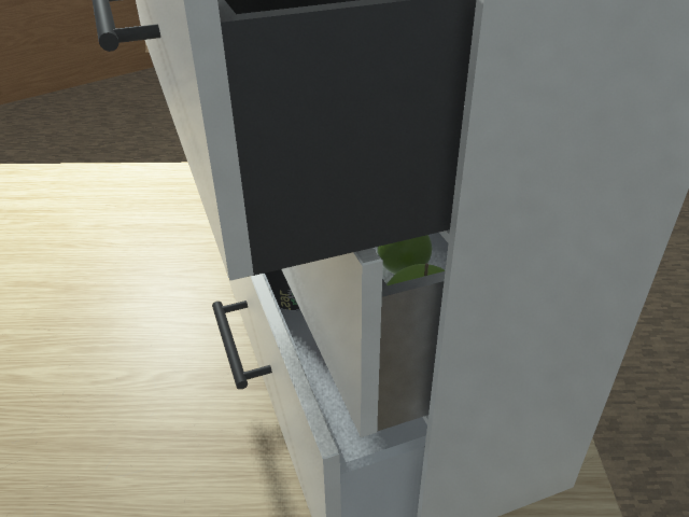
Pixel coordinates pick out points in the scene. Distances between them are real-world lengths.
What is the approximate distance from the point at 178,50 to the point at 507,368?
0.932 feet

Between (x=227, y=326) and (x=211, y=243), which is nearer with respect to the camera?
(x=227, y=326)

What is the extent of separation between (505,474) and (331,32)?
393 mm

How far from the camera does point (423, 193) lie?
0.309 metres

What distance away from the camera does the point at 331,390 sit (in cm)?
64.4

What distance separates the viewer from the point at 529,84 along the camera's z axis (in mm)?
280

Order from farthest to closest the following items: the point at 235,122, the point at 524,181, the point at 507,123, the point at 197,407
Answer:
1. the point at 197,407
2. the point at 524,181
3. the point at 507,123
4. the point at 235,122

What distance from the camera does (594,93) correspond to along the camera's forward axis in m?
0.297

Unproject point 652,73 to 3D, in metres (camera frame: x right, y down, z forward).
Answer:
(0.154, -0.092, 0.304)

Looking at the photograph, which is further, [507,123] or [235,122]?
[507,123]

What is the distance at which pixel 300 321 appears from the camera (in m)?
0.729

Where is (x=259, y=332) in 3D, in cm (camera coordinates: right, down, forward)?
(-8.2, 7.2, 59.1)

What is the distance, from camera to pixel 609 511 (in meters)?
0.542

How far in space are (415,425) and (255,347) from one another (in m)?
0.189

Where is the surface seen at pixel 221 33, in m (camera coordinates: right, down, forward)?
(-0.046, -0.084, 0.227)

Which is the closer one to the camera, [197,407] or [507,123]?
[507,123]

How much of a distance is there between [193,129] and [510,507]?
1.422 feet

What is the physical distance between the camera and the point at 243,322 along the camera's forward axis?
72.7 cm

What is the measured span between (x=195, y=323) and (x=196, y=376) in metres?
0.086

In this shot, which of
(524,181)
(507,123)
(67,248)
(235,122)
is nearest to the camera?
(235,122)

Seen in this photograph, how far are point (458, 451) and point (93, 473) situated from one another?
1.160ft

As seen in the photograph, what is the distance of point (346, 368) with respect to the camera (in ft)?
1.330

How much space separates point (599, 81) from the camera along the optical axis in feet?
0.965
